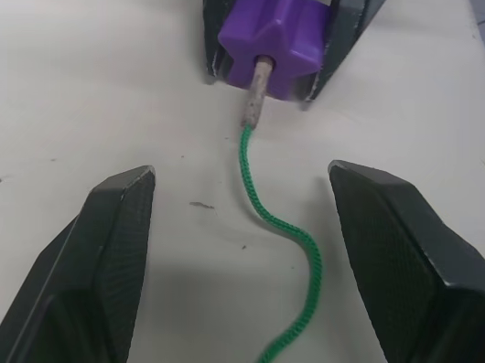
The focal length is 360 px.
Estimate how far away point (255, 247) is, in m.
0.096
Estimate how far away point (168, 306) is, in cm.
8.5
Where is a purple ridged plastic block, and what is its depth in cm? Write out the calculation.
Position in the image: (274, 22)
Edge pixels: (229, 15), (323, 42)
Size in pixels = √((323 − 229)² + (42 − 15)²) = 98 px
True size ≈ 3.0 cm
Depth = focal length × true size ÷ size in pixels = 360 × 3.0 ÷ 98 = 11.0 cm
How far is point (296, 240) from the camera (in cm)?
9.7
